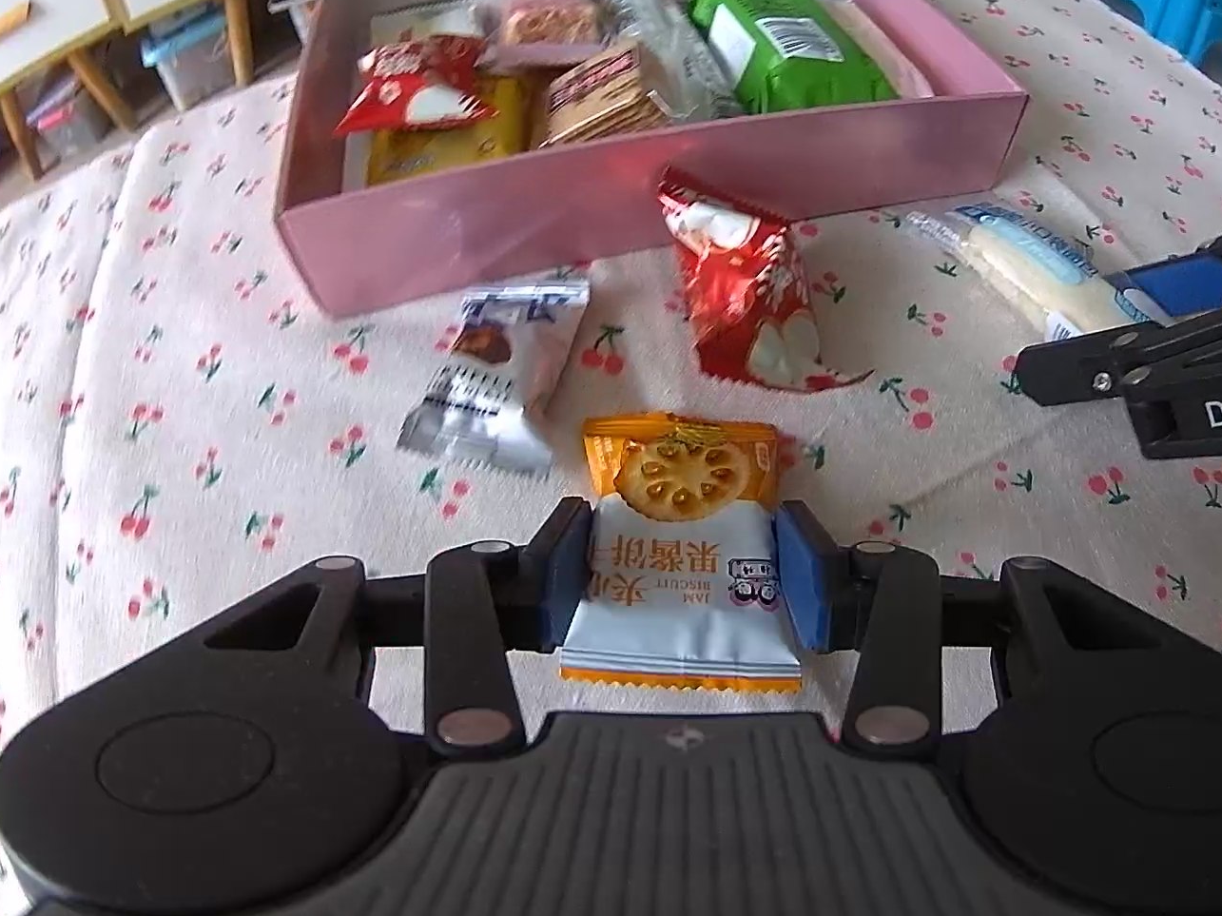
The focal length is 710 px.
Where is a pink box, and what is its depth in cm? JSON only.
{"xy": [378, 246], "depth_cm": 18.7}
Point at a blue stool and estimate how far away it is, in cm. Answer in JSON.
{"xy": [1192, 14], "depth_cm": 89.0}
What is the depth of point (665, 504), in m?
0.150
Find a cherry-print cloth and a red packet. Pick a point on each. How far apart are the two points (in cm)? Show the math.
Cherry-print cloth: at (151, 427), depth: about 17.8 cm
Red packet: at (743, 268), depth: about 18.9 cm
Offset in the image plane: about 19.1 cm
Depth offset = 18.9 - 17.8 = 1.1 cm
Straight-line distance = sqrt(offset in the image plane^2 + depth offset^2) = sqrt(19.1^2 + 1.1^2) = 19.1 cm
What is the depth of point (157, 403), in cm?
18.4
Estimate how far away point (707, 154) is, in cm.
19.9
